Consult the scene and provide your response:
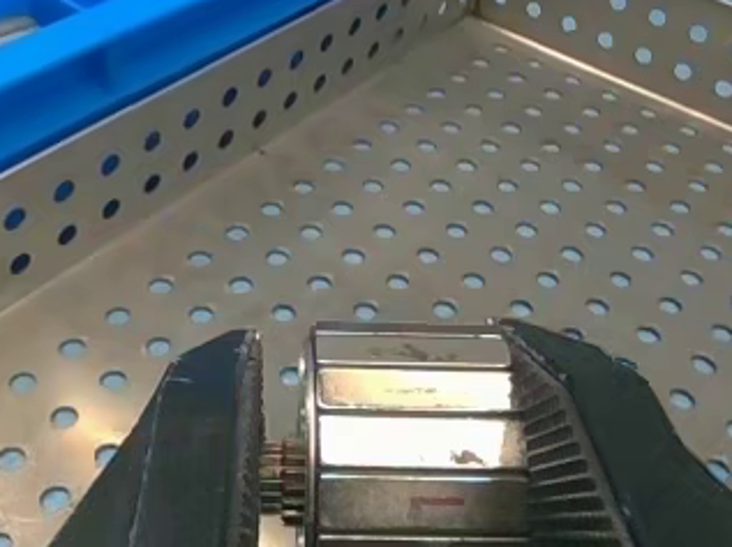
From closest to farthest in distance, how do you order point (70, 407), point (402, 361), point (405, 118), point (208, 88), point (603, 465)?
point (603, 465) < point (402, 361) < point (70, 407) < point (208, 88) < point (405, 118)

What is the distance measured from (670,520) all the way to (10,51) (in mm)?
194

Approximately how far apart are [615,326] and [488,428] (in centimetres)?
18.6

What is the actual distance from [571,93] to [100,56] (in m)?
0.192

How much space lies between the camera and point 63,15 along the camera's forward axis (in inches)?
10.50

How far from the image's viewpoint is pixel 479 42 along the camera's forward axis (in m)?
0.373

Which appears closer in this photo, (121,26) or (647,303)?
(121,26)

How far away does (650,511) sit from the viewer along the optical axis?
0.068 meters

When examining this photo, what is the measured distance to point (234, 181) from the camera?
288 mm

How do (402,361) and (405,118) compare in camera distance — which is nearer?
(402,361)

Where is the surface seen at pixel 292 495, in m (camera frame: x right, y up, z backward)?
(-0.007, -0.021, -0.087)

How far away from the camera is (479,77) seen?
0.353 m

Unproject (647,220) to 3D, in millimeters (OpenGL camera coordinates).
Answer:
(89, 17, -302)

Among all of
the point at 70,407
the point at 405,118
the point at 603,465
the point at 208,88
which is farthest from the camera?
the point at 405,118

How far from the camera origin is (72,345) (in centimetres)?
23.1

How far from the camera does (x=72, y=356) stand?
0.228 m

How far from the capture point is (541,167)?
0.316m

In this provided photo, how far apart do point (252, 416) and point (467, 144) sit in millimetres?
254

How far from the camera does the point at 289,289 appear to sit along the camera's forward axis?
0.256 meters

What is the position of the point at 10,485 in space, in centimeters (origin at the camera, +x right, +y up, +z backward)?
(-7.9, -4.8, -19.8)

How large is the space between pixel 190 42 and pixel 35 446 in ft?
0.399

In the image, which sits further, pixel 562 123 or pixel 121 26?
pixel 562 123

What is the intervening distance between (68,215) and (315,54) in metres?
0.105
